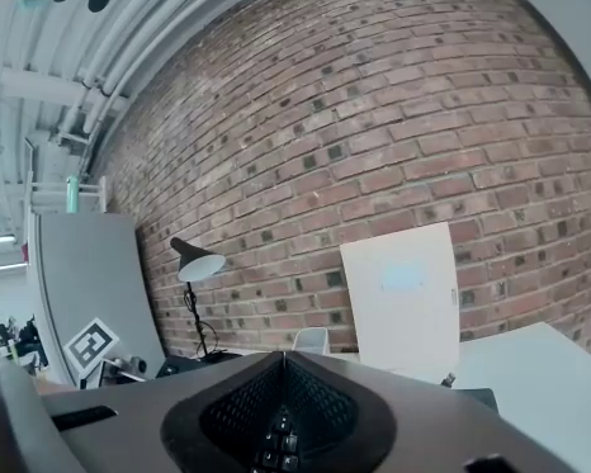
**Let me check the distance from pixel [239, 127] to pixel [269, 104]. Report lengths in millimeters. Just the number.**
140

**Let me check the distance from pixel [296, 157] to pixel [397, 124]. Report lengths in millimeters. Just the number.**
308

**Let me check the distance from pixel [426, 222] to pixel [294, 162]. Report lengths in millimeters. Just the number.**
410

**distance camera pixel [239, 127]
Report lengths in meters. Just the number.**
0.661

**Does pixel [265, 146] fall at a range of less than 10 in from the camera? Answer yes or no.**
no

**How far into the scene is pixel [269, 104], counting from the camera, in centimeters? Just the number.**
61.2

